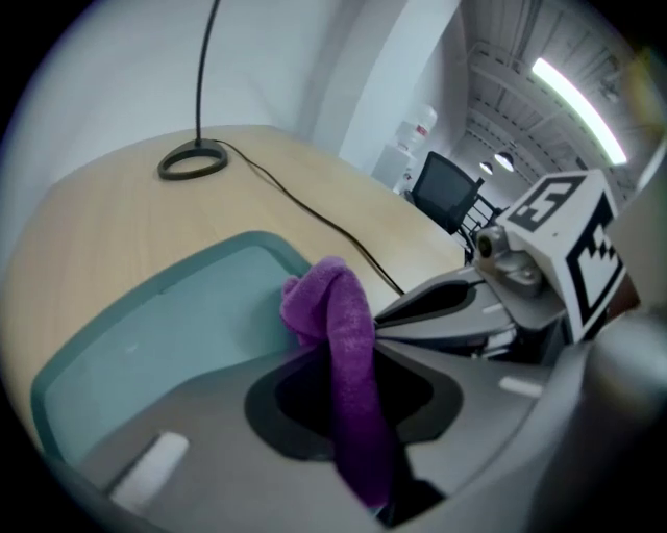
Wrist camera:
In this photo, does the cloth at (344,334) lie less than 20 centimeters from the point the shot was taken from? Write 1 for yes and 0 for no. 1
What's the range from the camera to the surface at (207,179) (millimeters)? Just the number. 199
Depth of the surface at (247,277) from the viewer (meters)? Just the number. 0.132
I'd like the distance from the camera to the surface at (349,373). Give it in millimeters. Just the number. 83
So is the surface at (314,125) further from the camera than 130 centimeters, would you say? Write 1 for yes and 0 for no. 0
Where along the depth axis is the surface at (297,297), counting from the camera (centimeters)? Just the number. 11.0
